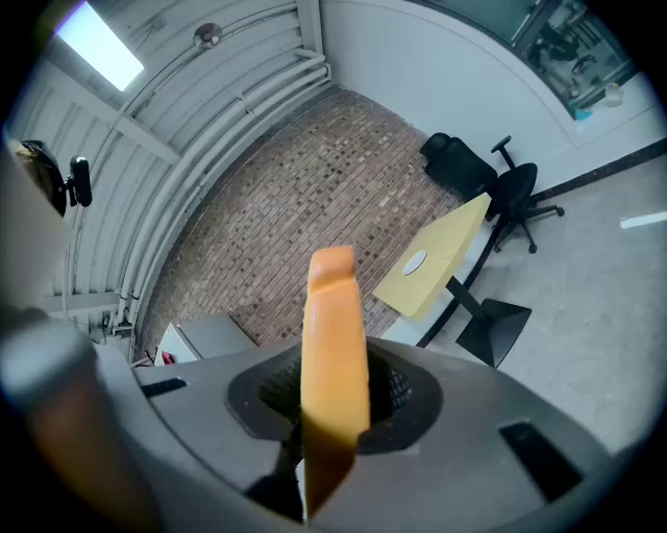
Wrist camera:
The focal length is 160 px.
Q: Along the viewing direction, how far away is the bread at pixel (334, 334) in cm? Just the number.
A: 8
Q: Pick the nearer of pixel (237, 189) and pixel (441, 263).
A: pixel (441, 263)
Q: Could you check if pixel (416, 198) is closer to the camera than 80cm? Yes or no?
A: No
